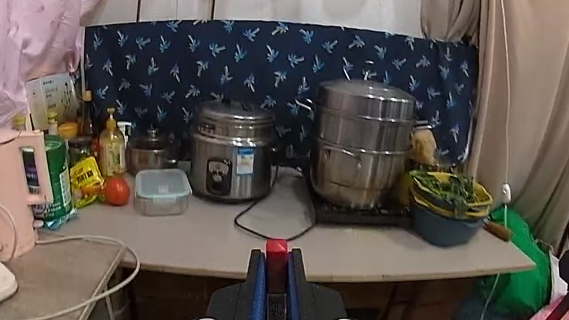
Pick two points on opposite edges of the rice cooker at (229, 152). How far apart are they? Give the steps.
Real size ≈ 22.9 cm
Endpoints: (191, 150), (272, 155)
Apparent size = √((272 − 191)² + (155 − 150)²) = 81 px
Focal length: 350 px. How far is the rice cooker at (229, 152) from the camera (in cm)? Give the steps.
Distance = focal length × real size / apparent size = 350 × 22.9 / 81 = 99.0 cm
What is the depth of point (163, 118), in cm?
121.9
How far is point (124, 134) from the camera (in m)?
1.07
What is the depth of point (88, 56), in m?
1.11
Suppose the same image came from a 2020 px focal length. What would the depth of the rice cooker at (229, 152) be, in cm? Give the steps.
Distance = focal length × real size / apparent size = 2020 × 22.9 / 81 = 571.1 cm
